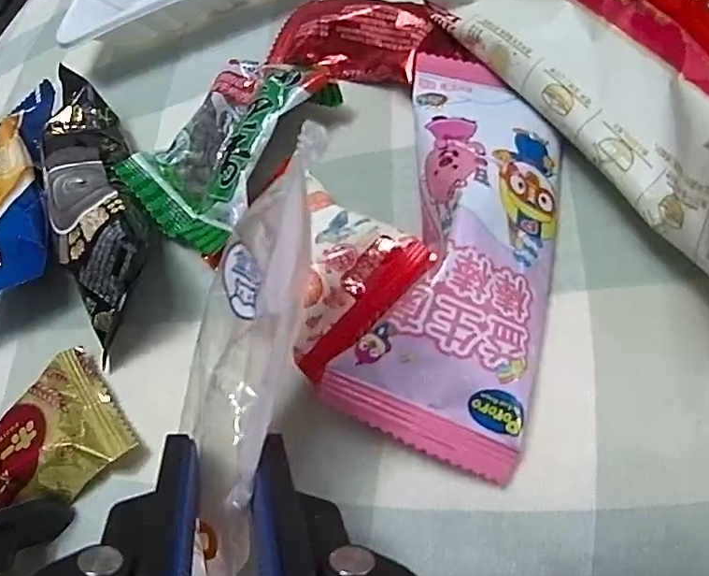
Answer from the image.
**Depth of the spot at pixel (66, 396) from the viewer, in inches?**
Around 6.5 inches.

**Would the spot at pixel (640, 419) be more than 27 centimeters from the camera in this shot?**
no

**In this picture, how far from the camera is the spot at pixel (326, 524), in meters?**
Close to 0.088 meters.

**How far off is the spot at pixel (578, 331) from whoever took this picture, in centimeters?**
It's about 13.4 centimeters away.

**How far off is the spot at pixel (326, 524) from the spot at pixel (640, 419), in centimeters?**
Best guess: 7.8 centimeters.

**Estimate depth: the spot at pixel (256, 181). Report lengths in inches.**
Approximately 7.3 inches.

